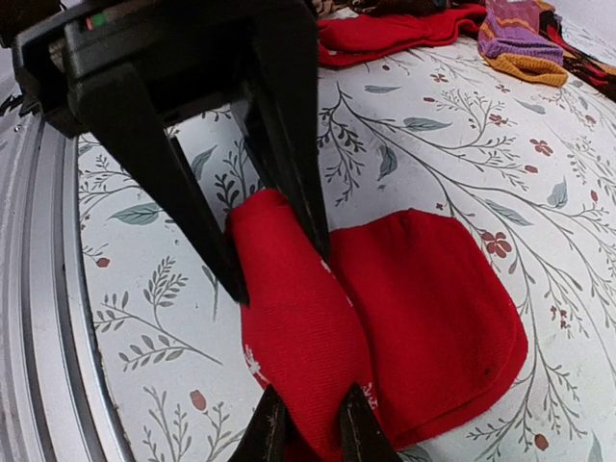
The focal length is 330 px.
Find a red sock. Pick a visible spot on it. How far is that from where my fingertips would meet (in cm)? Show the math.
Where the fingertips would meet: pixel (314, 396), depth ≈ 9.3 cm
Red sock: pixel (302, 332), depth ≈ 8.2 cm
Ahead = object depth − fingertip depth = 8.2 − 9.3 = -1.1 cm
Right of the fingertips ≈ -0.3 cm
Down from the fingertips ≈ -2.6 cm
Distance = √(ahead² + right² + down²) = √((-1.1)² + (-0.3)² + (-2.6)²) = 2.8 cm
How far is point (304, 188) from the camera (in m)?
0.096
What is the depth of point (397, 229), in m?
0.136
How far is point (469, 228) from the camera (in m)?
0.144
